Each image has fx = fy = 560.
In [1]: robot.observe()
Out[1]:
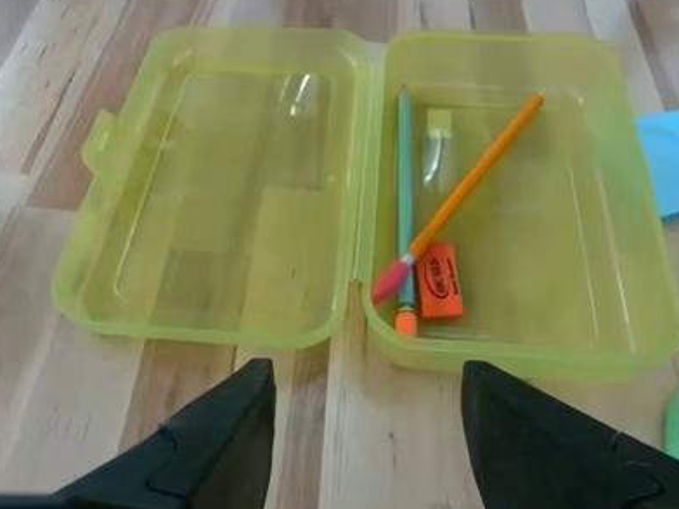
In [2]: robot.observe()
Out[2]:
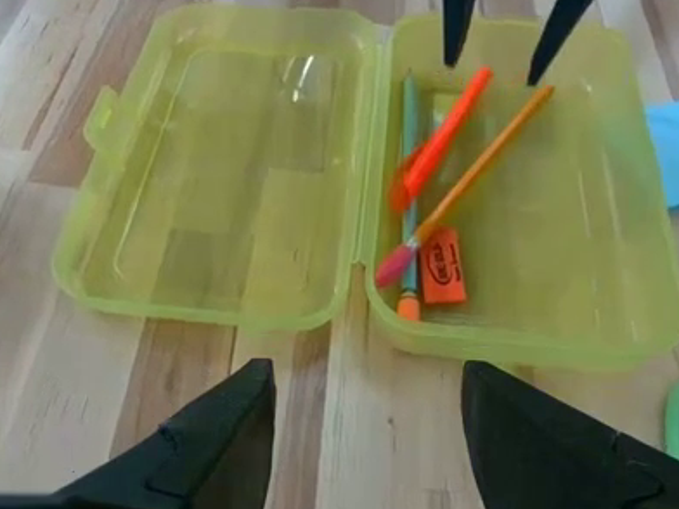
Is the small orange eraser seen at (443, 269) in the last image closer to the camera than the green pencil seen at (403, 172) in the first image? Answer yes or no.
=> yes
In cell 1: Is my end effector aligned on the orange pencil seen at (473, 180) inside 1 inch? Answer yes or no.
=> no
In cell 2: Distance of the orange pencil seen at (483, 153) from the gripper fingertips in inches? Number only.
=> 9.6
